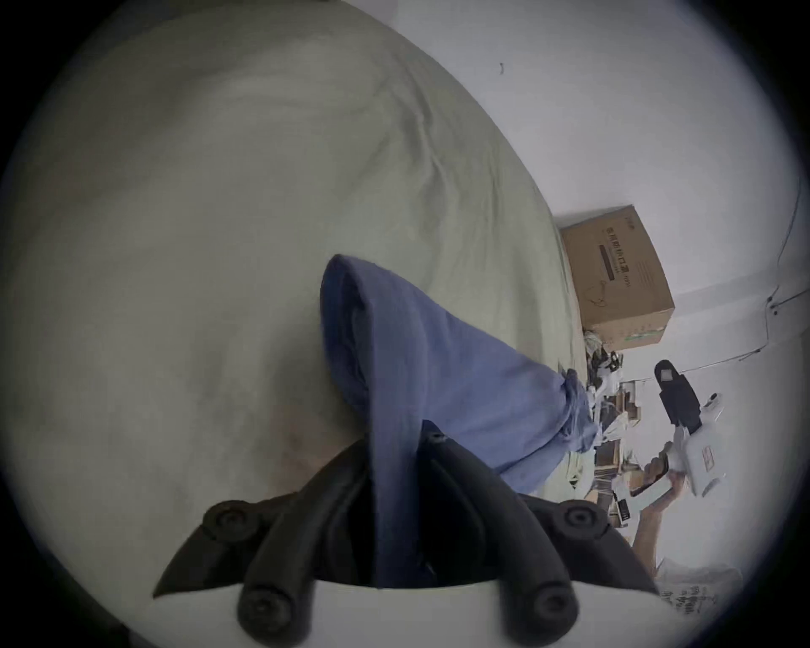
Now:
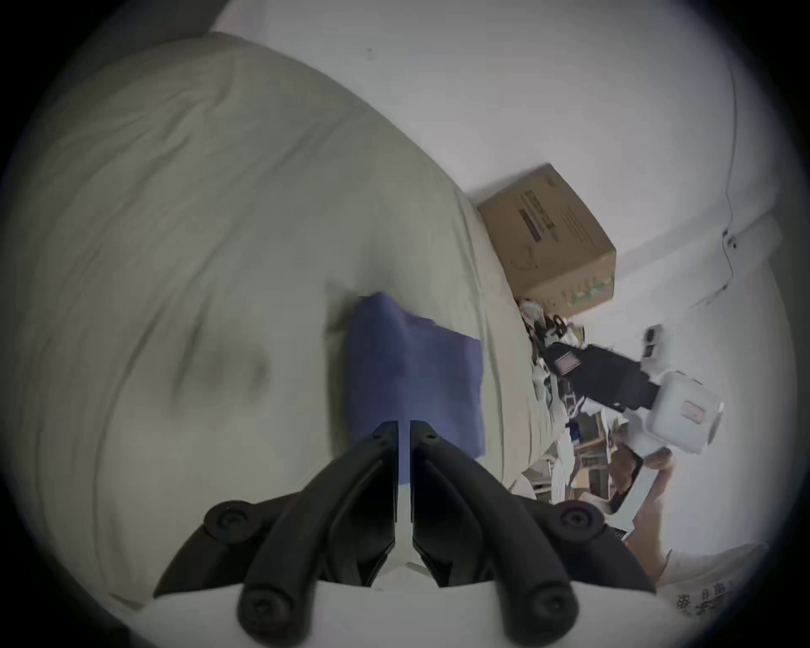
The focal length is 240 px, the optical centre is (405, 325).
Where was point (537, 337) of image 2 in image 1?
[592, 366]
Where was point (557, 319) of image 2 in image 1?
[613, 355]
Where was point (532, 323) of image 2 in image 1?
[591, 353]
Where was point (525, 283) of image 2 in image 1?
[593, 317]
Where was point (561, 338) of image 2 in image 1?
[612, 372]
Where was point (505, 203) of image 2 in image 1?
[587, 234]
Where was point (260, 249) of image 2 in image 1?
[503, 322]
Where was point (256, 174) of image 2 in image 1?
[484, 235]
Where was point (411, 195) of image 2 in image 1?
[539, 239]
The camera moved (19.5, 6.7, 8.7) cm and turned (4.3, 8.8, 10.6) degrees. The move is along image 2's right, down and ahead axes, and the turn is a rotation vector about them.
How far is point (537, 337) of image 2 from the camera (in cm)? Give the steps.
In image 1: (592, 366)
Lens distortion: too large to triangulate
Depth ~ 93.0 cm
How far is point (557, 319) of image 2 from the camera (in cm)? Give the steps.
In image 1: (613, 355)
Lens distortion: too large to triangulate
Depth ~ 82.4 cm
